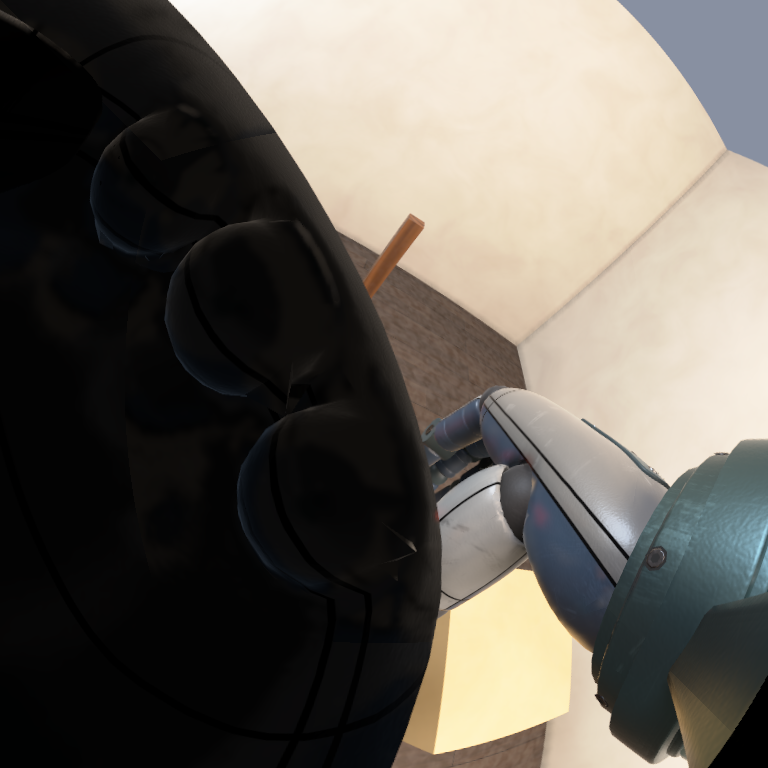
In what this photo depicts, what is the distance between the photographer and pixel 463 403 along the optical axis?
172.6cm

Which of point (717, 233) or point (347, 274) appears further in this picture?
point (717, 233)

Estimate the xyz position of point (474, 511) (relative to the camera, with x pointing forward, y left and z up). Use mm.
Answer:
(76, -22, -32)

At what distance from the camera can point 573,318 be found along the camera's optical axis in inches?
81.49

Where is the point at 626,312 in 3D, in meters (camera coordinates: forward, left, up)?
(1.632, -1.505, 0.444)

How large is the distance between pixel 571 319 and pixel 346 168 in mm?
1837

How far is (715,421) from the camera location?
3.012 ft

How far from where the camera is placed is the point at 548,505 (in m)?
0.061

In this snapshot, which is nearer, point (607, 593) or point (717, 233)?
point (607, 593)

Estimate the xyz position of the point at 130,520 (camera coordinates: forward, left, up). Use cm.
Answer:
(2.1, 2.2, -1.2)

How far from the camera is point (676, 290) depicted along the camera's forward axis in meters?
1.307

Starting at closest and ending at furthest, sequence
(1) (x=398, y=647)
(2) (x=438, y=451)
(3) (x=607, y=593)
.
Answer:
(1) (x=398, y=647) < (3) (x=607, y=593) < (2) (x=438, y=451)

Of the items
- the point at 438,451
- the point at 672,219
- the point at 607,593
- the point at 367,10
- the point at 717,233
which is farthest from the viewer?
the point at 672,219

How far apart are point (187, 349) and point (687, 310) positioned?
2071mm

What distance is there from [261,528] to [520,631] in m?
0.887

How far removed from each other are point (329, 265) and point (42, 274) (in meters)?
0.031

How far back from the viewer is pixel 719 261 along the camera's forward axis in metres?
1.041

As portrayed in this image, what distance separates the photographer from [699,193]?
1.189m

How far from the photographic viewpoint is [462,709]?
0.418 meters

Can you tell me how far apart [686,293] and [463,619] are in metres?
1.935

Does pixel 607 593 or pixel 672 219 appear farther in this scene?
pixel 672 219

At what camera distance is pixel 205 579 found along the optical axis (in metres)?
0.024

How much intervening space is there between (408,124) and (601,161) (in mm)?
1204
